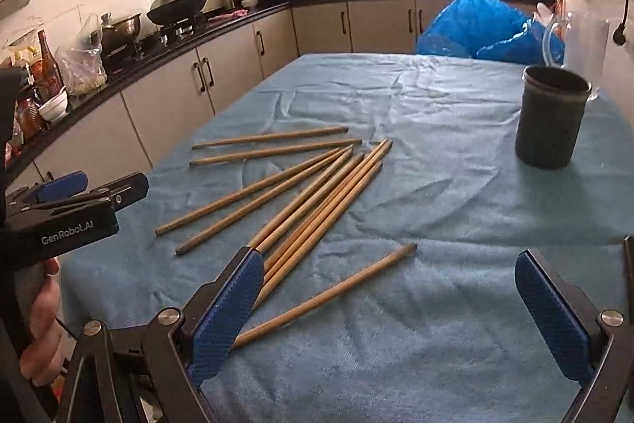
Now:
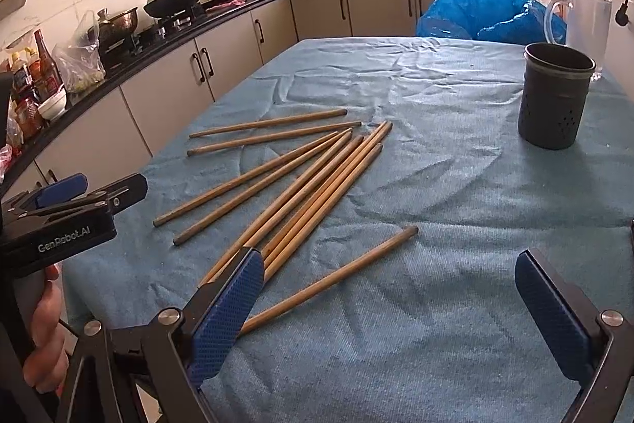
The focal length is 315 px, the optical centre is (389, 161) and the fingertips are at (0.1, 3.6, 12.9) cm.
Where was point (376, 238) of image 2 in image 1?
[376, 253]
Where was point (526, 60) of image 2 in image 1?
[524, 81]
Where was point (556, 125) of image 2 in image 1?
[552, 145]
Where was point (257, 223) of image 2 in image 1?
[259, 236]
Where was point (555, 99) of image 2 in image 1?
[551, 121]
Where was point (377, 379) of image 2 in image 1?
[376, 388]
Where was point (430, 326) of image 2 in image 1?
[428, 338]
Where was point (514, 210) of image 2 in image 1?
[509, 229]
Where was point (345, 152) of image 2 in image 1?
[346, 169]
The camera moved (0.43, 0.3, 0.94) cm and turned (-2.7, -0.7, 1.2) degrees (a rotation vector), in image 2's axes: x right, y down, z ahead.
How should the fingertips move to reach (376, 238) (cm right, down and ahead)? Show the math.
In image 1: (376, 253)
Lens distortion: small
Corrected for the turn = (376, 253) rotated by (2.7, 0.7, -1.2) degrees = (382, 237)
Shift in x = 382 - 376 = 6 px, too small to triangulate
Depth by eye: about 24.7 cm
Right of the camera = (x - centre x) * depth / focal length = (376 - 389) * 24.7 / 315 = -1.0 cm
Down from the camera = (y - centre y) * depth / focal length = (238 - 161) * 24.7 / 315 = 6.0 cm
From the fingertips = (right, down, depth) - fingertips = (-1.0, 6.0, 24.7) - (0.1, 3.6, 12.9) = (-1.1, 2.4, 11.8) cm
Between the fingers? no
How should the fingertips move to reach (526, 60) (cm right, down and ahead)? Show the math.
In image 1: (524, 81)
Lens distortion: too large to triangulate
Depth by eye: about 29.4 cm
Right of the camera: about 14.4 cm
Down from the camera: about -10.6 cm
From the fingertips = (right, down, depth) - fingertips = (14.4, -10.6, 29.4) - (0.1, 3.6, 12.9) = (14.3, -14.2, 16.5) cm
Between the fingers? no
